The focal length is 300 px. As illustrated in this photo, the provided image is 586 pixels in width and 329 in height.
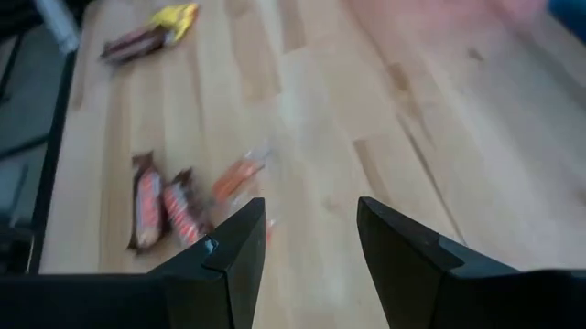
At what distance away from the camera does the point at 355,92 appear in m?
0.275

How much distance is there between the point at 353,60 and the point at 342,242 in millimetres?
176

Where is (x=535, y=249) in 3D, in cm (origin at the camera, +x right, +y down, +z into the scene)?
(15.5, 5.5, 18.8)

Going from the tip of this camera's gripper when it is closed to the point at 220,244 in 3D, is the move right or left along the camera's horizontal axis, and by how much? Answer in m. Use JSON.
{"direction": "left", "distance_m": 0.027}

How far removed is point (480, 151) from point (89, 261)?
345mm

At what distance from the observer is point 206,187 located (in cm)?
27.2

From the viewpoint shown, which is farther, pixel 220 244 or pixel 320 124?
pixel 320 124

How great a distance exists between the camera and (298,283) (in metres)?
0.217

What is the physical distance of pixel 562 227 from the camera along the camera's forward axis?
0.189 metres

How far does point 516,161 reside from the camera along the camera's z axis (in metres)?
0.213

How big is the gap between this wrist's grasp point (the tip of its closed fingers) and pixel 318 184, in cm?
13.8

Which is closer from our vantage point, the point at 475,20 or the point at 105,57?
the point at 475,20

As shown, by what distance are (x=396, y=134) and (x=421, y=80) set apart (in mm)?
59

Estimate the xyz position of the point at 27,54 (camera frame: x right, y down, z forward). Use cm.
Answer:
(-42.4, -17.5, 47.7)

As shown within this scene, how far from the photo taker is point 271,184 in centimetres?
25.7

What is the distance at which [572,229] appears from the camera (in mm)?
187

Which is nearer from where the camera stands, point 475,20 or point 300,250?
point 300,250

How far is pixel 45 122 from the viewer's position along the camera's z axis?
378mm

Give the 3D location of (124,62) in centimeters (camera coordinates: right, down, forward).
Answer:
(-22.1, -13.3, 39.1)

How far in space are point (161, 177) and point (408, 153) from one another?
0.214 m

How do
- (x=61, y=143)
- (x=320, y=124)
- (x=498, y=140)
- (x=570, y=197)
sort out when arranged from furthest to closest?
(x=61, y=143) → (x=320, y=124) → (x=498, y=140) → (x=570, y=197)

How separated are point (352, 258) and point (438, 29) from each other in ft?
0.746

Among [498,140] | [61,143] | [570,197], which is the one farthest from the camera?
[61,143]

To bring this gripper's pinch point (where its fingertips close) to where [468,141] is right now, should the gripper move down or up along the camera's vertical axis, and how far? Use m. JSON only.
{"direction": "up", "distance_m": 0.035}

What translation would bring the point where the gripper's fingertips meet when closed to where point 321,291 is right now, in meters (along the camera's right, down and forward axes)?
(0.011, 0.073, 0.101)

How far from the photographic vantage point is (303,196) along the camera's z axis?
0.804 ft

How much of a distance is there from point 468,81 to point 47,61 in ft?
1.839
